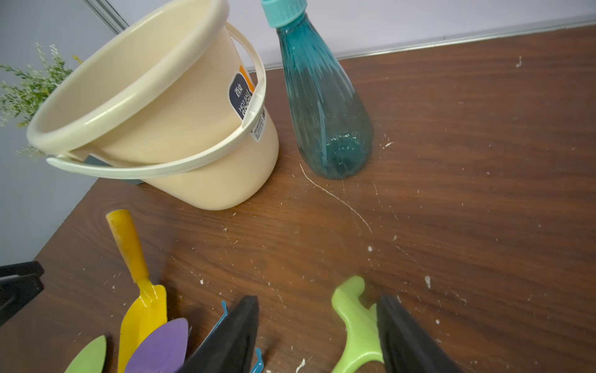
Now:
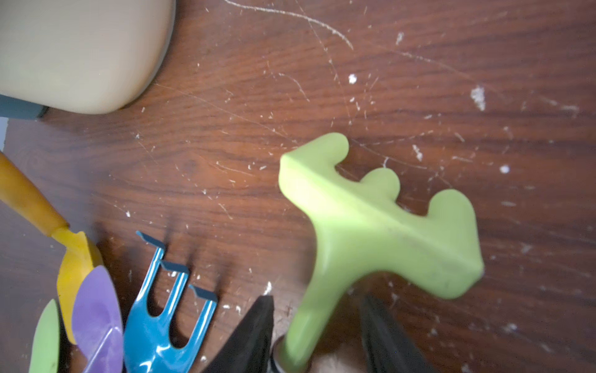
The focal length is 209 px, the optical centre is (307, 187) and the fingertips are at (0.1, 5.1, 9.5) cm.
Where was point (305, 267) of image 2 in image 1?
[330, 354]
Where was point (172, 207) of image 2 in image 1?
[240, 287]
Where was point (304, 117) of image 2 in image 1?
[341, 259]
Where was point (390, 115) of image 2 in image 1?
[387, 275]
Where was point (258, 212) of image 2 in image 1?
[304, 308]
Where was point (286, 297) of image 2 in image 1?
[314, 372]
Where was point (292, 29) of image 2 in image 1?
[341, 209]
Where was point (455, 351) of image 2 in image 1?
out of view
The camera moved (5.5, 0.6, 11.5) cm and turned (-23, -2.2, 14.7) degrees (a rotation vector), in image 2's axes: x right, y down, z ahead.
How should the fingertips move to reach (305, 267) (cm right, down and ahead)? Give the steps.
In image 1: (330, 354)
Lens distortion: small
Corrected for the turn = (330, 354) rotated by (23, 2.2, -14.7) degrees = (358, 237)
Parallax in x = 358 - 305 = 53 px
Pixels from centre = 358 - 307 = 51 px
Depth = (focal length * move right - pixels from centre * move ahead) / parallax = (209 * 5.5 - 51 * 11.5) / 53 = (1149.5 - 586.5) / 53 = 563 / 53 = 10.6 cm
Right of the camera: about -0.1 cm
Down from the camera: about 3.8 cm
From the fingertips = (right, down, depth) - fingertips = (-0.1, 3.8, 10.6) - (0.1, 5.1, 9.5) = (-0.2, -1.3, 1.1) cm
If I closed now, would that point be between the fingertips? no
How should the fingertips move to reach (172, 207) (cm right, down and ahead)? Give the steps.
In image 1: (240, 287)
Lens distortion: small
Corrected for the turn = (240, 287) rotated by (23, 2.2, -14.7) degrees = (270, 207)
Parallax in x = 270 - 172 = 98 px
Pixels from centre = 270 - 307 = -37 px
Depth = (focal length * move right - pixels from centre * move ahead) / parallax = (209 * 5.5 - (-37) * 11.5) / 98 = (1149.5 - (-425.5)) / 98 = 1575 / 98 = 16.1 cm
Right of the camera = (x - centre x) * depth / focal length = (172 - 307) * 16.1 / 209 = -10.4 cm
Down from the camera = (y - centre y) * depth / focal length = (207 - 187) * 16.1 / 209 = 1.5 cm
From the fingertips = (right, down, depth) - fingertips = (-10.4, 1.5, 16.1) - (0.1, 5.1, 9.5) = (-10.5, -3.6, 6.6) cm
If I closed now, would that point be between the fingertips? no
